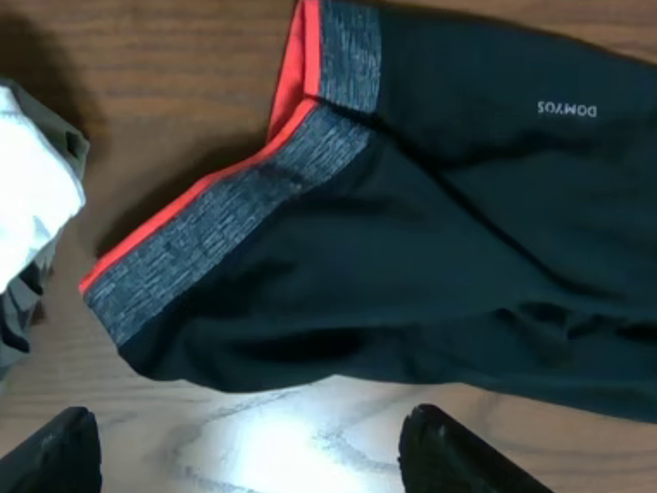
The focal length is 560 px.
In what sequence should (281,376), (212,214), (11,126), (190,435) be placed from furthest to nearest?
(190,435) → (281,376) → (212,214) → (11,126)

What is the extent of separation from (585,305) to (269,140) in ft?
0.724

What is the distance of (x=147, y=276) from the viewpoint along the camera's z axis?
0.299 metres

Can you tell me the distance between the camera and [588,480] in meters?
0.414

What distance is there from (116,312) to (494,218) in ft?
0.755

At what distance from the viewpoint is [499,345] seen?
37.4 centimetres

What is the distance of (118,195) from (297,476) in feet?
0.722

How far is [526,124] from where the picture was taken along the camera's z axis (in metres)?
0.378

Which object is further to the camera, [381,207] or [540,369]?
[540,369]

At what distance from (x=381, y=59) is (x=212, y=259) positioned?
15.7 cm

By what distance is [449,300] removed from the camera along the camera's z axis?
35.2 centimetres

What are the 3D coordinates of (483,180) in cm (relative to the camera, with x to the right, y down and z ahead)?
(9.3, -4.1, 35.9)

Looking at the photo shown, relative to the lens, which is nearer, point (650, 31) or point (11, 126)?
point (11, 126)

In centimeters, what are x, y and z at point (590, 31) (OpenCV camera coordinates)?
(16.7, -13.9, 38.2)

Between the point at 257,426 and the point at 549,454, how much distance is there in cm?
20.1

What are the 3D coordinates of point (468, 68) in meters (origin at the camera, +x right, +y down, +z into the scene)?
(0.087, -0.113, 0.366)

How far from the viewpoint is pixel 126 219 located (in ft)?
1.118

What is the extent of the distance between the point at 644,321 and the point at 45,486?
40.8 centimetres

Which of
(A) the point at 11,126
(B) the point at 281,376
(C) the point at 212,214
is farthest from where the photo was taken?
(B) the point at 281,376

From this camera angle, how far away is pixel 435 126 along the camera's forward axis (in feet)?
1.200

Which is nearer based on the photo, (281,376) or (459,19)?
(281,376)

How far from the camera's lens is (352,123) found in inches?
12.84

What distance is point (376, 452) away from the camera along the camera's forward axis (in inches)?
15.17
